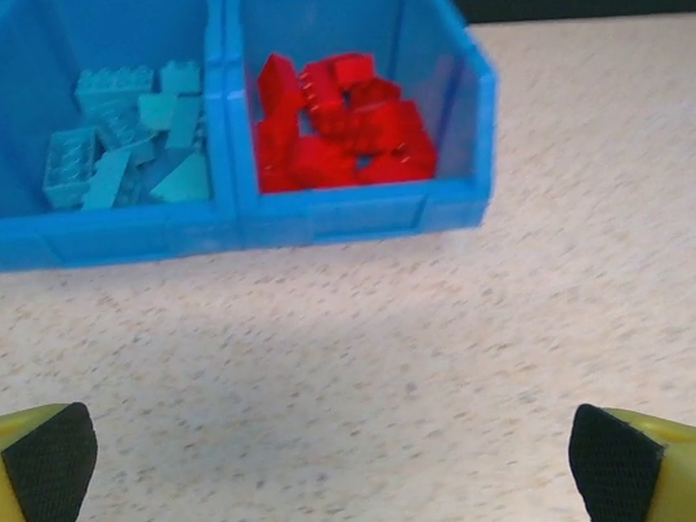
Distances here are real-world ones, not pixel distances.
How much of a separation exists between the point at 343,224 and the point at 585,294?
0.534 feet

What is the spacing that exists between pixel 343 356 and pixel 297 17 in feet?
0.97

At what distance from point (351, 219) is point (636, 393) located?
18.8cm

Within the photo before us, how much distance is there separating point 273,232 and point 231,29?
0.426 feet

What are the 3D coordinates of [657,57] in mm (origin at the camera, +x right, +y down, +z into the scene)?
(320, -210, 524)

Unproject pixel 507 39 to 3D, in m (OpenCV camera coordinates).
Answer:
(0.170, -0.238, 0.537)

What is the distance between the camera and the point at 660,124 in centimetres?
44.9

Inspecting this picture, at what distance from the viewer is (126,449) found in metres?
0.25

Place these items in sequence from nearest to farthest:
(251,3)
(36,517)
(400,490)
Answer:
1. (36,517)
2. (400,490)
3. (251,3)

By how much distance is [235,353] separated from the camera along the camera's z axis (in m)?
0.29

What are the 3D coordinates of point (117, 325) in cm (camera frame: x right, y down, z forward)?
(-14.0, 3.9, 29.8)

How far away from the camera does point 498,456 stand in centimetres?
26.1

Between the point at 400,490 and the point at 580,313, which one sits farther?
the point at 580,313

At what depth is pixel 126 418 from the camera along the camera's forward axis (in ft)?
0.86

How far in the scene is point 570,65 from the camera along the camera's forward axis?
1.664 feet

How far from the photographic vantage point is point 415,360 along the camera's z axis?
11.56 inches

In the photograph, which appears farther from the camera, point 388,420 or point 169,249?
point 169,249

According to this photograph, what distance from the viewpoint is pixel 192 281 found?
32.1 cm

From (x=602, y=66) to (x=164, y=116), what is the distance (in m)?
0.43

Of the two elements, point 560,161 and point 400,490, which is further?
point 560,161

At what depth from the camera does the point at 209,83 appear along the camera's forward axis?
268 mm

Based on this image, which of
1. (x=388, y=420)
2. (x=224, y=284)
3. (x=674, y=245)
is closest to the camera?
(x=388, y=420)

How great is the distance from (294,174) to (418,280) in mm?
114
